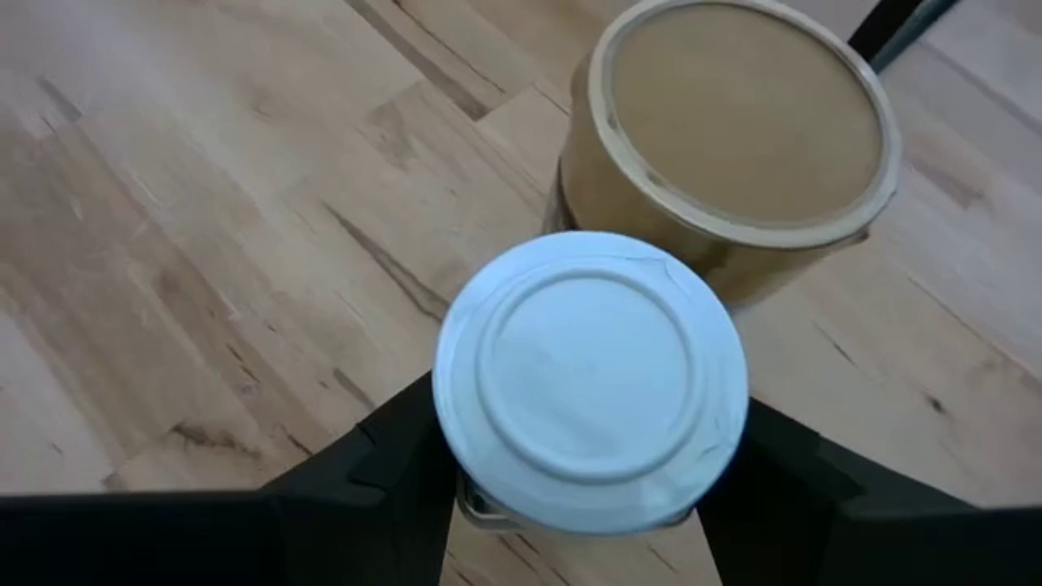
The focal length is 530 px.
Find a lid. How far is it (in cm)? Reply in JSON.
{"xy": [591, 393], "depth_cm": 7.2}
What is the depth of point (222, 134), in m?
0.208
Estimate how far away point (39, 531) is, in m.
0.035
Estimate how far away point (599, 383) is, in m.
0.072
